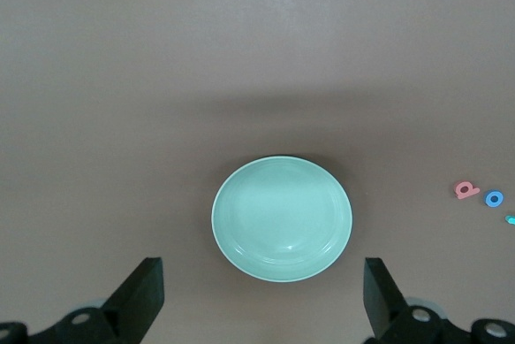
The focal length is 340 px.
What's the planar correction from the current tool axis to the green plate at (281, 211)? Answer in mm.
The gripper should go 4 mm to the right and 79 mm down.
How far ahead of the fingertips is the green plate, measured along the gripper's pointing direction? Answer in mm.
I'd say 333 mm.
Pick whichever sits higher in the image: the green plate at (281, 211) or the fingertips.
In the image, the green plate at (281, 211) appears higher than the fingertips.
